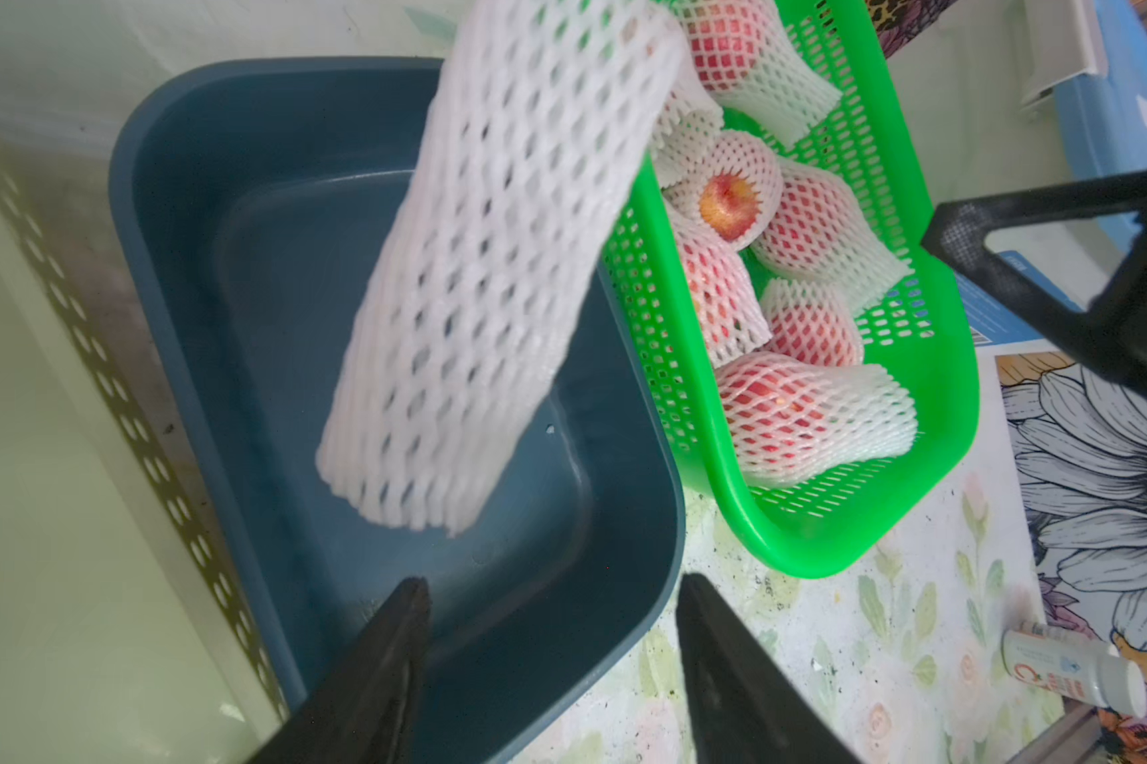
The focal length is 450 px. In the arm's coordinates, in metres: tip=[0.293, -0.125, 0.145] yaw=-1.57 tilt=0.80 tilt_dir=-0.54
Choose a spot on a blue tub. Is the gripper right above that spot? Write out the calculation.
Blue tub: at (242, 273)
Spot straight below the gripper: (424, 514)
Error right in the image: about -0.083 m
Error up in the image: about 0.100 m
Image right, in the arm's axes = (cos(yaw), sin(yaw)) = (cos(-1.57), sin(-1.57)) = (0.001, -1.000)
Image up, in the arm's axes = (-sin(yaw), cos(yaw)) = (1.000, 0.001)
Move = error right * image right + error up * image up = -0.083 * (0.001, -1.000) + 0.100 * (1.000, 0.001) = (0.100, 0.083) m
Goal = tip + move = (0.293, -0.125) + (0.100, 0.083) = (0.393, -0.042) m
Distance to move = sqrt(0.100^2 + 0.083^2) = 0.130 m
Lined up (within 0.02 m)? 0.130 >= 0.02, so no
